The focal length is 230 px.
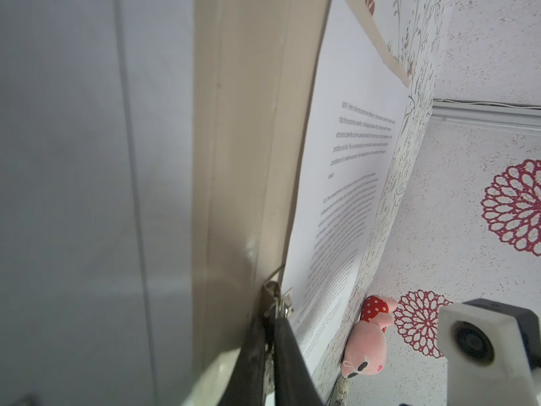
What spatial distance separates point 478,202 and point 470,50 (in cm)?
35.3

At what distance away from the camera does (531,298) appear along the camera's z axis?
1.703 feet

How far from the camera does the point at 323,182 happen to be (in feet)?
0.359

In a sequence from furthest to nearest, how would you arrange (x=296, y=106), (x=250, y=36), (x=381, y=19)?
(x=381, y=19), (x=296, y=106), (x=250, y=36)

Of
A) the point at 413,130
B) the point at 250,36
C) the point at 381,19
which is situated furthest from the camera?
the point at 413,130

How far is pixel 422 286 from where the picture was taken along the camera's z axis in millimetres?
637

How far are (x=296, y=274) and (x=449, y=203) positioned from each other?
2.199ft

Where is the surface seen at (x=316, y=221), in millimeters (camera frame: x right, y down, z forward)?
(24, 9, 119)

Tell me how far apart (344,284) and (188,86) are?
0.853 ft

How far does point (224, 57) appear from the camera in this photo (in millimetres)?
47

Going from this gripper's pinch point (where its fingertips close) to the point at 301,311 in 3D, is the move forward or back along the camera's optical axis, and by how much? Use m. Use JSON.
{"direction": "forward", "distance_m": 0.052}

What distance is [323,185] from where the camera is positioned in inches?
4.38

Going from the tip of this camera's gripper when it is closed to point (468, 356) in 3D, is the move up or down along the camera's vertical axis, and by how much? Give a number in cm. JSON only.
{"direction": "down", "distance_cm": 3.5}

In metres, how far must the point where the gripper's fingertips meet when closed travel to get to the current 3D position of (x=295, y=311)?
0.045

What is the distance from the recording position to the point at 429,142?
2.038 ft

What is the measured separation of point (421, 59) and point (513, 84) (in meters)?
0.387

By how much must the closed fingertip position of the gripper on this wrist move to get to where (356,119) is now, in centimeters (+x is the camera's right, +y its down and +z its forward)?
(4.7, -9.3, 2.7)

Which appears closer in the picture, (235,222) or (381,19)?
(235,222)

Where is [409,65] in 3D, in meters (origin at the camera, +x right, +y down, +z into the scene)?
(0.125, -0.117, 0.202)

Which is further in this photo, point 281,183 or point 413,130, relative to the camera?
point 413,130

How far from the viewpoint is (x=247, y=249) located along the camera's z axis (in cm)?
7.4

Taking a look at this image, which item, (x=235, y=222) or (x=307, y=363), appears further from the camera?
(x=307, y=363)

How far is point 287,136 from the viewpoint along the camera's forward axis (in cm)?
7.3

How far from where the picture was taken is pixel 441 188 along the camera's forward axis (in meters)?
0.609

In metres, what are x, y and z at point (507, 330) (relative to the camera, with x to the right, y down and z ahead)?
(0.125, 0.063, 0.120)

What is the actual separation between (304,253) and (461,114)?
686 millimetres

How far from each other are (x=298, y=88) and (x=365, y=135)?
0.301 ft
